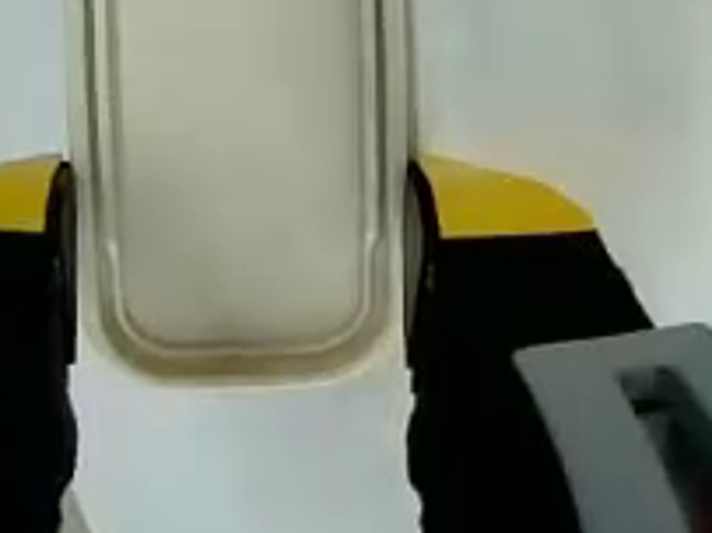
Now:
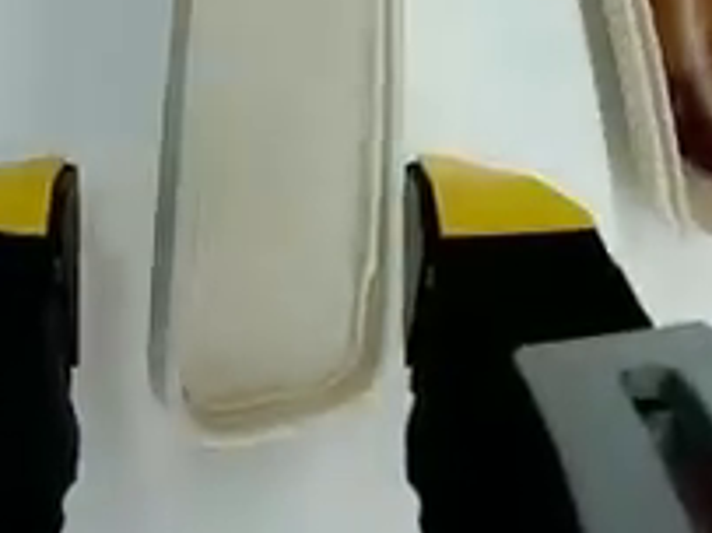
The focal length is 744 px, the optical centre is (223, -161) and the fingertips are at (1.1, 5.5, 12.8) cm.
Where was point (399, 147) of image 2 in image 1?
[406, 115]
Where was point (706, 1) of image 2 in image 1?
out of view
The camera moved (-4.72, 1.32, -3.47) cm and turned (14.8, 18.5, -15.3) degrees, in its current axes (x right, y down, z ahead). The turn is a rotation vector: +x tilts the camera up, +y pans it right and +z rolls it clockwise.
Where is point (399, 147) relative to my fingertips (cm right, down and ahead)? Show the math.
In image 1: (406, 115)
Lens distortion: significant, but it mostly cancels in the depth
With the camera's turn undone = (406, 115) rotated by (-14.8, -18.5, 15.3) degrees = (54, 369)
Disparity in x = 54 - 399 = -345 px
Pixels from centre = 54 - 223 = -169 px
Depth = (focal length * move right - pixels from centre * move ahead) / disparity = (744 * (-4.72) - (-169) * (-3.47)) / (-345) = (-3511.68 - 586.43) / (-345) = -4098.11 / (-345) = 11.9 cm
Right of the camera ~ 3.1 cm
Down from the camera ~ 5.4 cm
From the fingertips = (right, down, depth) - fingertips = (3.1, 5.4, 11.9) - (1.1, 5.5, 12.8) = (2.0, -0.1, -0.9) cm
Between the fingers? yes
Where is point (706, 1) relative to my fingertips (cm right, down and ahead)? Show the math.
In image 1: out of view, so can't triangulate
Estimated depth ~ 13.4 cm
Right of the camera ~ 10.5 cm
Down from the camera ~ 3.5 cm
From the fingertips = (right, down, depth) - fingertips = (10.5, 3.5, 13.4) - (1.1, 5.5, 12.8) = (9.4, -2.0, 0.6) cm
Between the fingers? no
